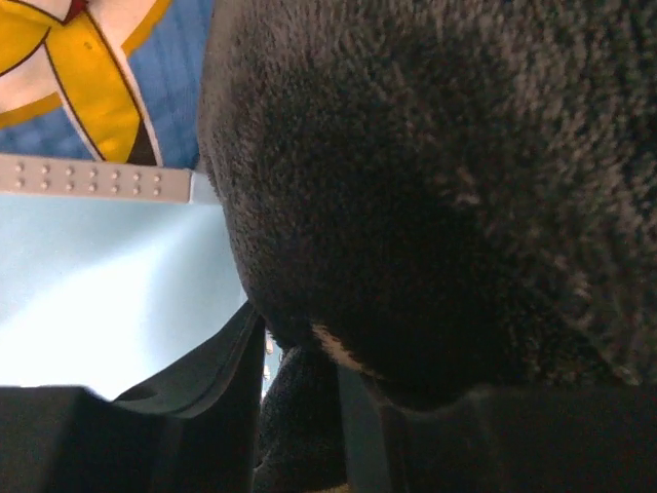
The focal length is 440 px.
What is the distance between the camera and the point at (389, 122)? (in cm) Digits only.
8.5
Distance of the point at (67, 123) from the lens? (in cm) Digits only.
16.9
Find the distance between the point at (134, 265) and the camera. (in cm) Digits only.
21.6
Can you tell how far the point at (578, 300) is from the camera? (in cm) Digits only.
7.9
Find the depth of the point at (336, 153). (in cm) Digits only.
9.1
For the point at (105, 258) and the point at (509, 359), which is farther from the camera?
point at (105, 258)
